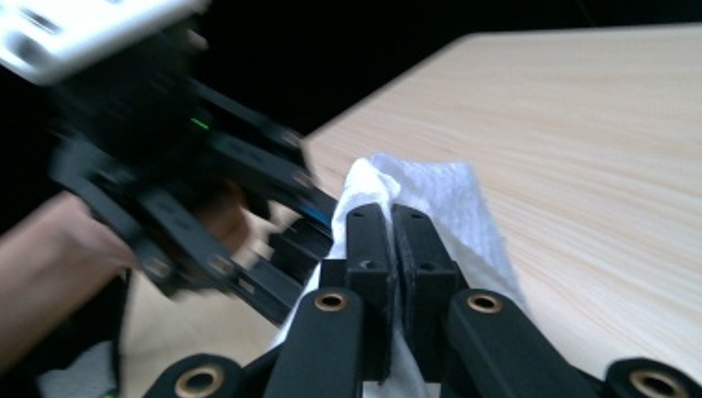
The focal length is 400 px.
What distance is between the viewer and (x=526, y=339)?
2.30 inches

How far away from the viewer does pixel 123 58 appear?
0.127 m

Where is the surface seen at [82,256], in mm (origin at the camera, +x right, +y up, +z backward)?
(-156, -33, -229)

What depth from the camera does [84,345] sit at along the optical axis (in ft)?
4.026

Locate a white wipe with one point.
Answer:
[434, 215]

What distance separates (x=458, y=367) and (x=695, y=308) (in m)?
0.192

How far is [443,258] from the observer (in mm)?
80

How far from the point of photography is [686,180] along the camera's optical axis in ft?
0.827

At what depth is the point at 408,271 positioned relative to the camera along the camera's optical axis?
0.260 ft

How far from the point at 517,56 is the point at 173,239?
0.484m

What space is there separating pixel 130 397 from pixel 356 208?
0.289m

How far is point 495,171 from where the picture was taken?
335 millimetres

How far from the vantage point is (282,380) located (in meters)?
0.051

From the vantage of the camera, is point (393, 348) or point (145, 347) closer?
point (393, 348)

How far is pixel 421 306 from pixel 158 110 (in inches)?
4.91

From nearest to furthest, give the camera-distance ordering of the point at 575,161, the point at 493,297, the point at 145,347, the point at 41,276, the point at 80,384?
1. the point at 493,297
2. the point at 41,276
3. the point at 575,161
4. the point at 145,347
5. the point at 80,384

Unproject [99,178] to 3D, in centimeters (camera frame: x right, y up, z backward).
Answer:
(-10.1, 0.8, -15.8)

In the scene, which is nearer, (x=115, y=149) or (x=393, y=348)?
(x=393, y=348)
